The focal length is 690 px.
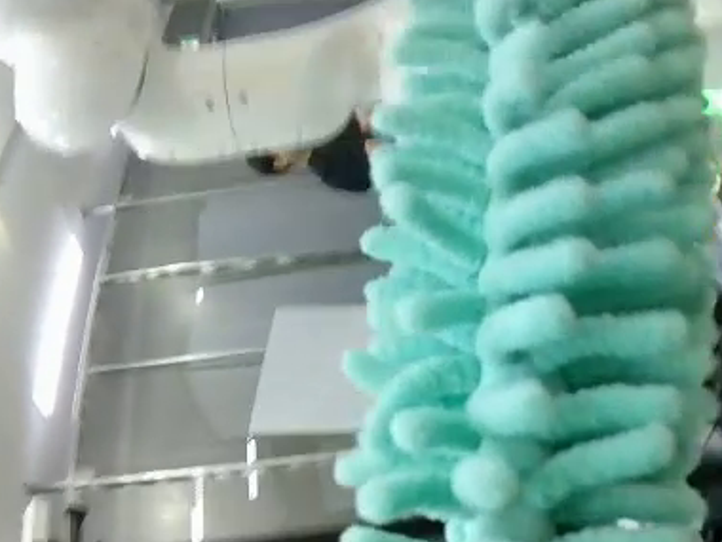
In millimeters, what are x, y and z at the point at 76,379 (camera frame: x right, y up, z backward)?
(-1345, -475, -3006)

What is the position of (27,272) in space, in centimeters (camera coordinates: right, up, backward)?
(-150.4, 2.3, -283.8)

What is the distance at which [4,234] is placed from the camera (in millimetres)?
2674

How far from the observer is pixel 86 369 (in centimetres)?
303.4

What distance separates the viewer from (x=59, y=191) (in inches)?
126.25

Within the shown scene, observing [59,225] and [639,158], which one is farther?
[59,225]

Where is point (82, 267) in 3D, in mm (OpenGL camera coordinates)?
(-1433, 45, -3329)

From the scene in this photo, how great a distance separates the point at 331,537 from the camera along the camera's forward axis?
1.446ft

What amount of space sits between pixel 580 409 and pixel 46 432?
3.12 metres

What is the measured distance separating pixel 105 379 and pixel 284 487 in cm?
99.8

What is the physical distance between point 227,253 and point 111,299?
63.4 centimetres

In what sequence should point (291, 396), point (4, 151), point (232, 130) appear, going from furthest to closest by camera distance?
point (4, 151)
point (291, 396)
point (232, 130)

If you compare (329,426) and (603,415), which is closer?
(603,415)

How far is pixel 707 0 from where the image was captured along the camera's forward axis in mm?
661

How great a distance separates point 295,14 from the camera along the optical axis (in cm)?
490.0

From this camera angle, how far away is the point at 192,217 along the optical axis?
3.60m

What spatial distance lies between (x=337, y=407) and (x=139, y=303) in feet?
8.92

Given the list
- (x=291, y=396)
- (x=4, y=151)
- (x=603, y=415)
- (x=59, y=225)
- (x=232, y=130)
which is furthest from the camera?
(x=59, y=225)

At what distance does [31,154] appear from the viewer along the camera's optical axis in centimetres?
292.9

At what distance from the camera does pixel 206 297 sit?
3296mm

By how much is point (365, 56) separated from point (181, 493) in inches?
96.77

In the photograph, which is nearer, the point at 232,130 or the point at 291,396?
the point at 232,130

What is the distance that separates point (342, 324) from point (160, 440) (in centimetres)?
208.1
